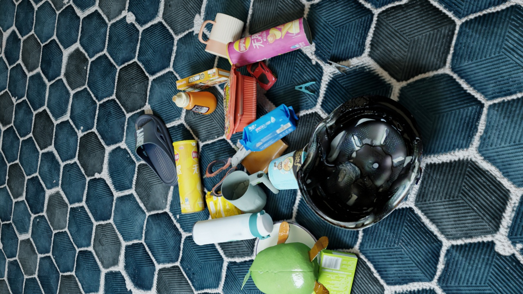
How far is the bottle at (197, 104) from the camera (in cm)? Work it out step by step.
Edges: (172, 100), (216, 100)
Actual size parallel to the image plane ≈ 12.3 cm
Size in pixels = 216 − 172 = 44 px
Focal length ≈ 370 px
Distance from the camera = focal length × actual size / size in pixels = 370 × 12.3 / 44 = 103.4 cm
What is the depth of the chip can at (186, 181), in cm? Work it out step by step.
Edges: (184, 140), (193, 212)
Actual size parallel to the image plane ≈ 21.7 cm
Size in pixels = √((193 − 184)² + (212 − 140)²) = 73 px
Distance from the camera = focal length × actual size / size in pixels = 370 × 21.7 / 73 = 110.0 cm
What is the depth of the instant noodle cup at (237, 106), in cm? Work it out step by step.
Edges: (235, 65), (235, 133)
Actual size parallel to the image plane ≈ 17.6 cm
Size in pixels = 133 − 65 = 68 px
Distance from the camera = focal length × actual size / size in pixels = 370 × 17.6 / 68 = 95.8 cm
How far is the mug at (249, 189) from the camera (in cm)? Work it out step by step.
Edges: (227, 175), (263, 208)
Actual size parallel to the image plane ≈ 12.5 cm
Size in pixels = √((263 − 227)² + (208 − 175)²) = 49 px
Distance from the camera = focal length × actual size / size in pixels = 370 × 12.5 / 49 = 94.4 cm
